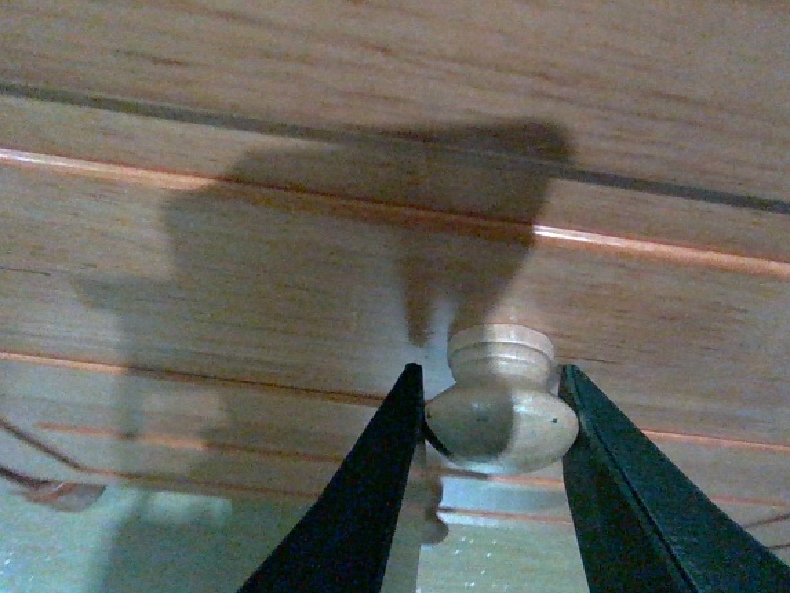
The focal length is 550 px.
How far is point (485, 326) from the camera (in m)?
0.092
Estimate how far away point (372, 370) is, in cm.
10.9
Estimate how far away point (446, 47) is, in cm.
5.5
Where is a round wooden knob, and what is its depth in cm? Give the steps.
Location: (498, 421)
Opposite edges: (472, 329), (518, 472)
Span in pixels = sqrt((518 - 472)^2 + (472 - 329)^2) = 150 px
True span: about 2.4 cm
Depth = focal length * true span / span in pixels = 550 * 2.4 / 150 = 8.8 cm
